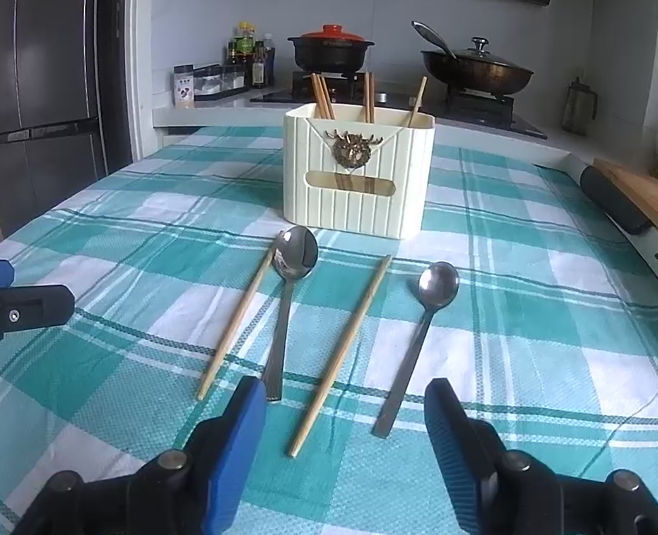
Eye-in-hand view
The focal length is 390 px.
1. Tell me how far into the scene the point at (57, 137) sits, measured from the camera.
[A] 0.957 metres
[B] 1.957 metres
A
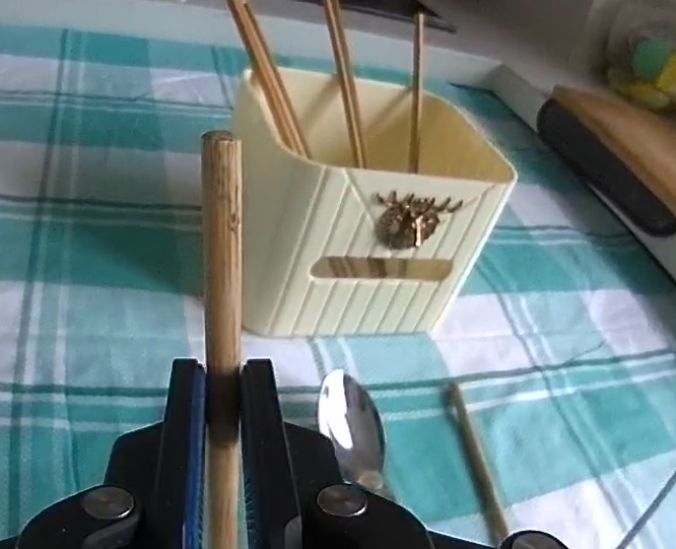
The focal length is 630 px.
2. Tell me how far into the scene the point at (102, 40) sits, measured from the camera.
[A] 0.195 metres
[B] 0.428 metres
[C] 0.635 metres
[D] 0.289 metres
C
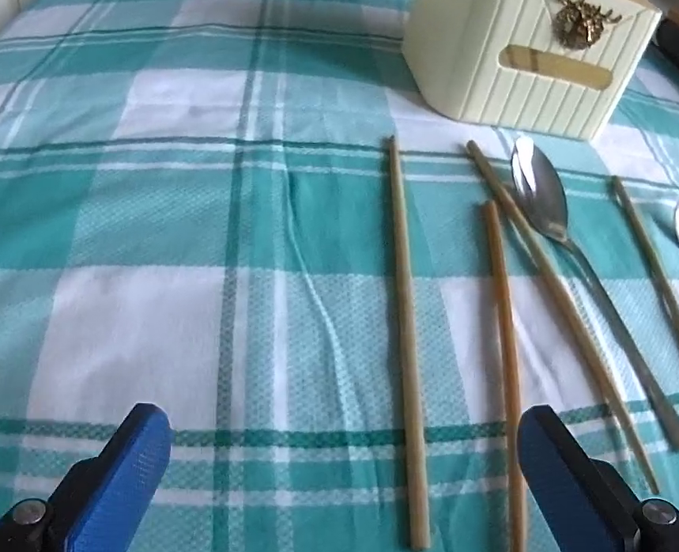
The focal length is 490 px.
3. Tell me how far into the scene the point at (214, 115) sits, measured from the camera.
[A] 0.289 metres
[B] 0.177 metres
A
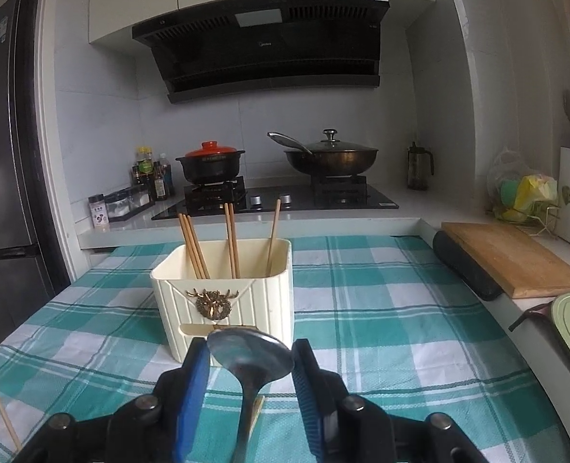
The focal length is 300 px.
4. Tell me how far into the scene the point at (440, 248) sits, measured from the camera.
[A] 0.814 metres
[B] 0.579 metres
B
